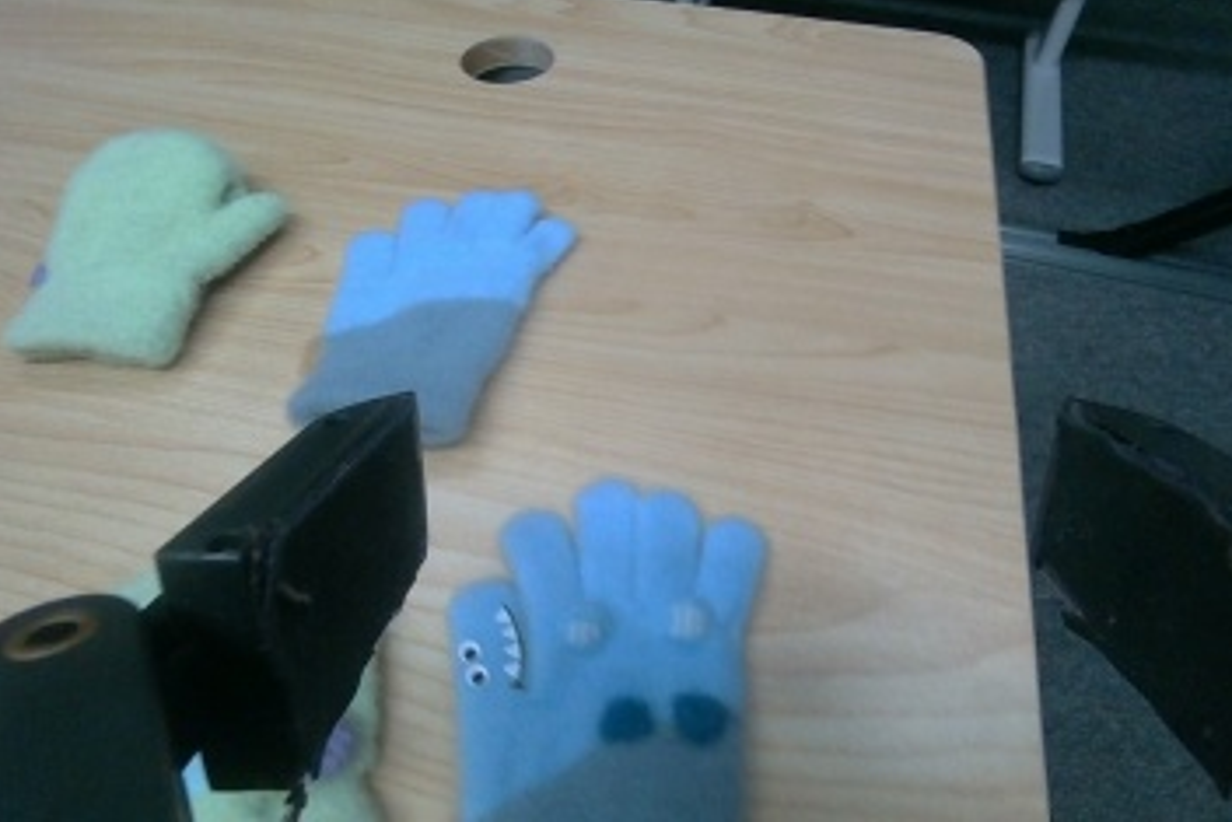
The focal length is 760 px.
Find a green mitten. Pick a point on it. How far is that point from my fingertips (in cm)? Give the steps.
Where the fingertips would meet: at (712, 460), depth ≈ 11.2 cm
Green mitten: at (162, 218), depth ≈ 28.7 cm
Ahead = object depth - fingertip depth = 28.7 - 11.2 = 17.5 cm
Right of the fingertips ≈ -19.5 cm
Down from the fingertips ≈ -7.9 cm
Total distance = √(ahead² + right² + down²) = √(17.5² + (-19.5)² + (-7.9)²) = 27.4 cm
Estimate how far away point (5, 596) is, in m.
0.218
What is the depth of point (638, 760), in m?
0.181
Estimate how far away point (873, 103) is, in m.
0.378
